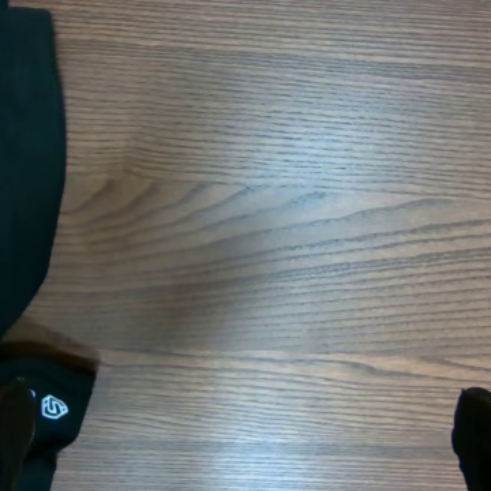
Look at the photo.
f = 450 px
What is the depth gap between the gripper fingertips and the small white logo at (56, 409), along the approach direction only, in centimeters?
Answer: In the gripper's forward direction, the gap from the tips to the small white logo at (56, 409) measures 15.7 centimeters.
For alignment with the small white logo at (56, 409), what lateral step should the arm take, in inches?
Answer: Taken left-right from the claw, the small white logo at (56, 409) is located 5.3 inches left.
